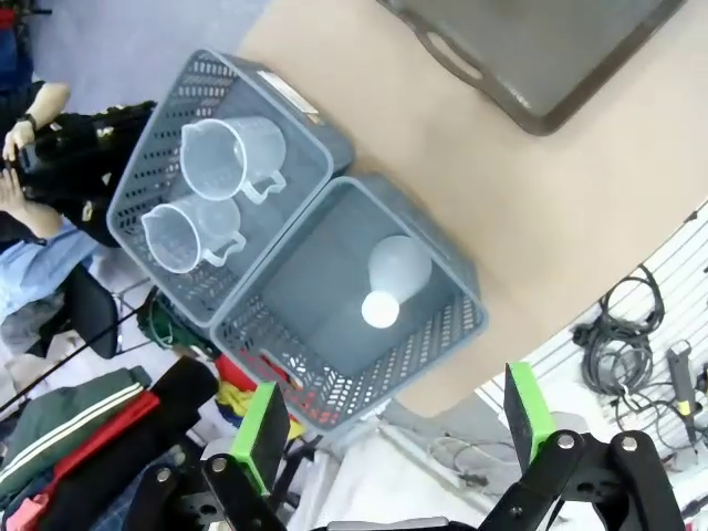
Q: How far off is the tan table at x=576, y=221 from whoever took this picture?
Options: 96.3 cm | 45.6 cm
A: 45.6 cm
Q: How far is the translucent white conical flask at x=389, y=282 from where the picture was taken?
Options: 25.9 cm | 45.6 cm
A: 45.6 cm
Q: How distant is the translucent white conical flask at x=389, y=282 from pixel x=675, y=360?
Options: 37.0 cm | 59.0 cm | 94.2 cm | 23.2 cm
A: 59.0 cm
